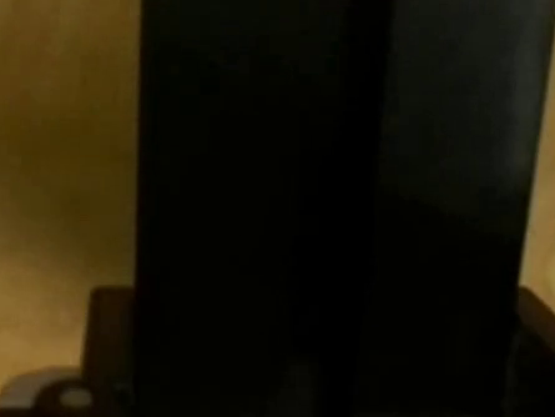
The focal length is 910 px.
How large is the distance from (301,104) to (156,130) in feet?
0.07

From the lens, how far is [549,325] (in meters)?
0.15

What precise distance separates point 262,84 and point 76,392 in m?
0.06

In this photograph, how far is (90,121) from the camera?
0.28 metres

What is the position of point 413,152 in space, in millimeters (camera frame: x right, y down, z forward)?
(20, -8, 143)

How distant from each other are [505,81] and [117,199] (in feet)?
0.57

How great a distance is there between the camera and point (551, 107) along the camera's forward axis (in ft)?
1.03

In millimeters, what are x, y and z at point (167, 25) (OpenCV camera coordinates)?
(-17, -28, 139)

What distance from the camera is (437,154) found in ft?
0.47

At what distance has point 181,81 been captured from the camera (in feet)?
0.46

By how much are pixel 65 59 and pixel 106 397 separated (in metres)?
0.18

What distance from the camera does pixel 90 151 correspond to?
28.6 cm

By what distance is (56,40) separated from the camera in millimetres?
274

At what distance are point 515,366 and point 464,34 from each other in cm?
5.6

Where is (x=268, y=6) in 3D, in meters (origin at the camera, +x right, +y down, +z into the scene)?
(-0.002, -0.030, 0.139)

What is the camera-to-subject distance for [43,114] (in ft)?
0.92

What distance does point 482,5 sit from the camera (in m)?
0.14
